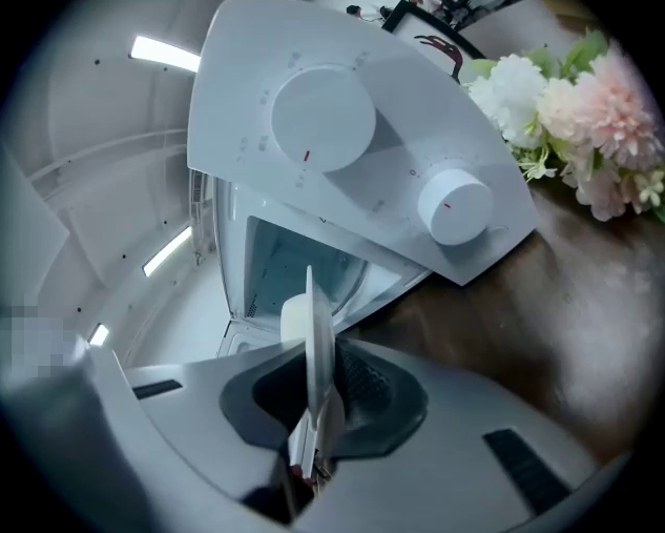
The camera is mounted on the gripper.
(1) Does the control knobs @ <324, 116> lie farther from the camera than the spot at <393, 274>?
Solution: No.
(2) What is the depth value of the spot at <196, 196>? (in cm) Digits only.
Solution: 240
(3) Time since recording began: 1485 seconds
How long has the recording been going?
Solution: The recording has been going for 1485 seconds.
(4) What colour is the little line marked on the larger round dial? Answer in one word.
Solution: Red
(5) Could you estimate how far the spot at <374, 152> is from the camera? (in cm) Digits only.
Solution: 6
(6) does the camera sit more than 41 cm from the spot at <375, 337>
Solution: No.
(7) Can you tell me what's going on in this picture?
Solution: A gripper with a white object between its jaws is in front of an open white microwave-like appliance with two dials, with pink and white flowers on a dark brown surface beside it.
